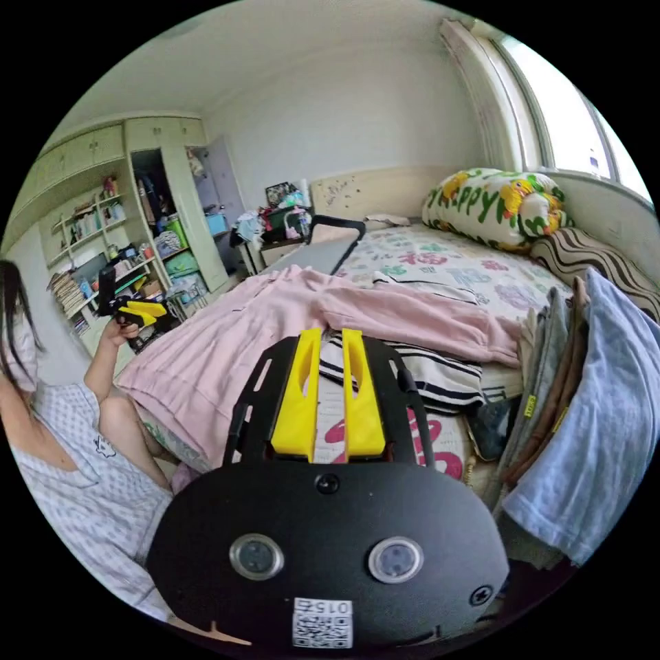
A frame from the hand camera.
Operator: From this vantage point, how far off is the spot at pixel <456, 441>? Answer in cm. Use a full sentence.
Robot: In camera coordinates, the spot at pixel <456, 441> has a depth of 23.0 cm.
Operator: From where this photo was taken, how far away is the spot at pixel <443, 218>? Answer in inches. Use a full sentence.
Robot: The spot at pixel <443, 218> appears at a camera distance of 50.1 in.
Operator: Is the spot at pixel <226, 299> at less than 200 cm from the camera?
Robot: yes
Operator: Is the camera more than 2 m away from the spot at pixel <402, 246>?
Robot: no
